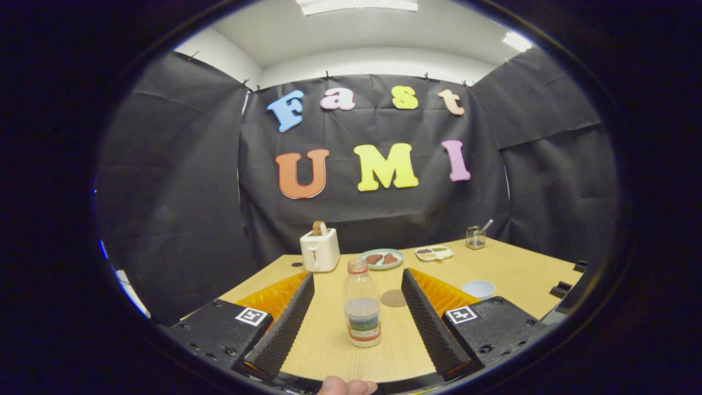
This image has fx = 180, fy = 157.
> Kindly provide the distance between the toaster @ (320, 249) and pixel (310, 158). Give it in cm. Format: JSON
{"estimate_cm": 59.4}
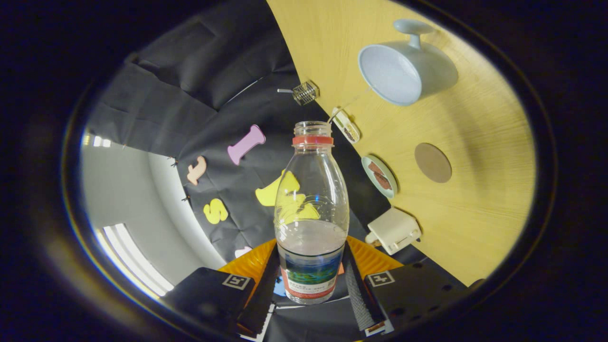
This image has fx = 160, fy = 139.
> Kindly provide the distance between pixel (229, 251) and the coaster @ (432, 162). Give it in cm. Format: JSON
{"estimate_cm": 139.4}
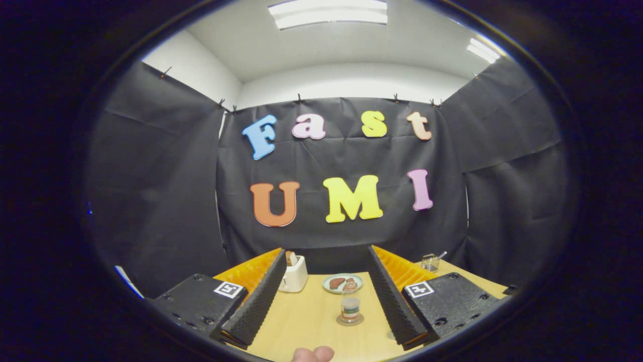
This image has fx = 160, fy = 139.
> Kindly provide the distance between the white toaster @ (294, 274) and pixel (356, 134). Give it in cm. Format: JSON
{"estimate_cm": 102.8}
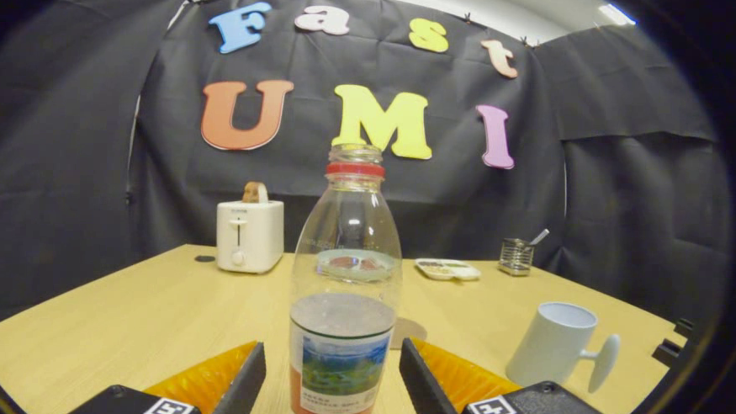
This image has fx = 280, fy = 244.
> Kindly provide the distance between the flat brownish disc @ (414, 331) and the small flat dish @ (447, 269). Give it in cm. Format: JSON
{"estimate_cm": 33.6}
